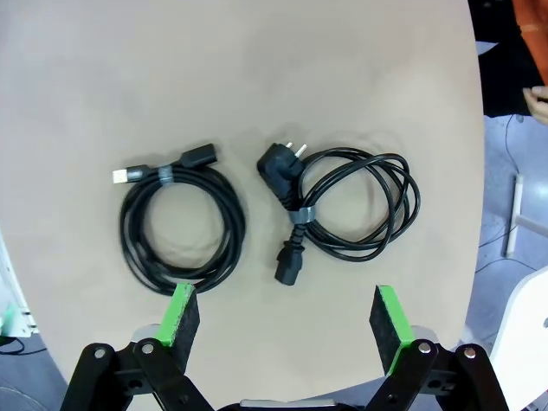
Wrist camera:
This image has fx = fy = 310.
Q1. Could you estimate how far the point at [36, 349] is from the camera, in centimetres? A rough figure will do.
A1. 123

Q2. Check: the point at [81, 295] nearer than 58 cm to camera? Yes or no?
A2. Yes.

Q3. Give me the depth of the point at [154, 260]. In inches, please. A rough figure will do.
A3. 11

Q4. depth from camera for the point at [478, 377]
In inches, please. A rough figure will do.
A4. 3

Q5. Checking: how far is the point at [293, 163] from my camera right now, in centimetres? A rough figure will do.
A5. 27

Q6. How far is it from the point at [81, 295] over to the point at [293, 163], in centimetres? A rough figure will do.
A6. 28

